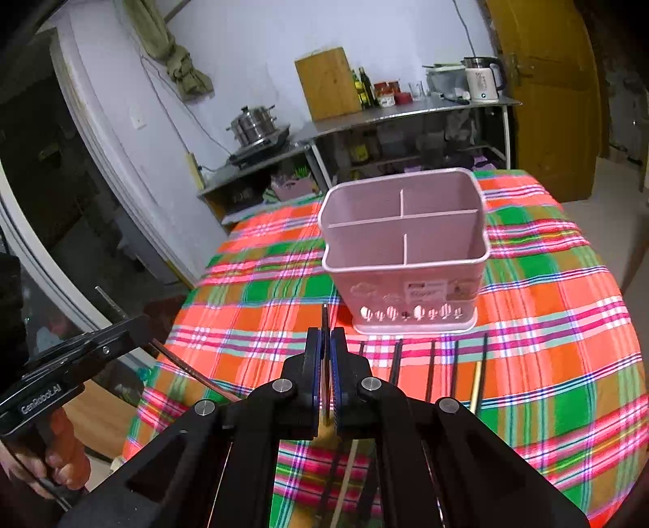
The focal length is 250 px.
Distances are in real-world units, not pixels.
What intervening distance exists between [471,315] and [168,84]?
1.801m

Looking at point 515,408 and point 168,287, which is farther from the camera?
point 168,287

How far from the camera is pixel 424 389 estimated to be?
0.679 feet

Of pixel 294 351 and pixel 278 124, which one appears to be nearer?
pixel 294 351

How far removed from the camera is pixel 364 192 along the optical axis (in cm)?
24.8

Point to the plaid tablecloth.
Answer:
(548, 325)

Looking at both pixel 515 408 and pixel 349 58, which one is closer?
pixel 515 408

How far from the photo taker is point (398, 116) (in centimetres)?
90.9

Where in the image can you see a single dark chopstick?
[325,321]

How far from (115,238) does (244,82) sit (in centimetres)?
208.9

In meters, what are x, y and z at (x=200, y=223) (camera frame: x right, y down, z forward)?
(-0.710, -0.284, 1.317)

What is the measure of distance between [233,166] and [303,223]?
107.6 cm

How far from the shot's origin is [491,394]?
0.173m

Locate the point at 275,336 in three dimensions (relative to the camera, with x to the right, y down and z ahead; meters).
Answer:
(-0.062, 0.084, 0.319)

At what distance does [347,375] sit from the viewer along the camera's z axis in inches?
3.29

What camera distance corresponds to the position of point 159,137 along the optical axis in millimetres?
994

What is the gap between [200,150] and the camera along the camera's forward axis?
129.6 cm

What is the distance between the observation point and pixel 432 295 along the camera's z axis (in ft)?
0.678

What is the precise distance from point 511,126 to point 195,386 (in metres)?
1.644
